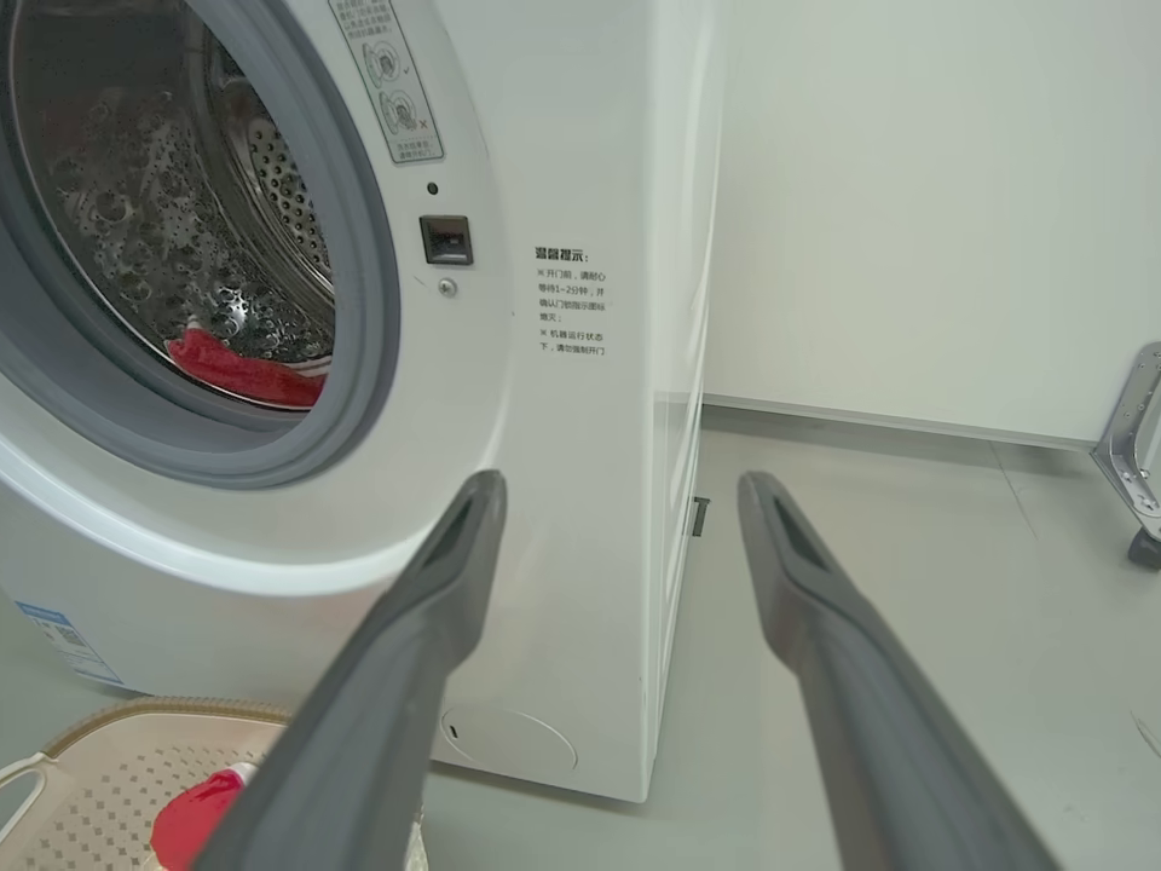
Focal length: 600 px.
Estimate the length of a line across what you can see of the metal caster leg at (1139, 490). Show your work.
True size ≈ 23.1 cm
Endpoints: (1130, 375), (1145, 565)
Size in pixels = √((1145 - 1130)² + (565 - 375)²) = 191 px
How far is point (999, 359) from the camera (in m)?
0.749
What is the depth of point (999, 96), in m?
0.590
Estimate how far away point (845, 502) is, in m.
0.803
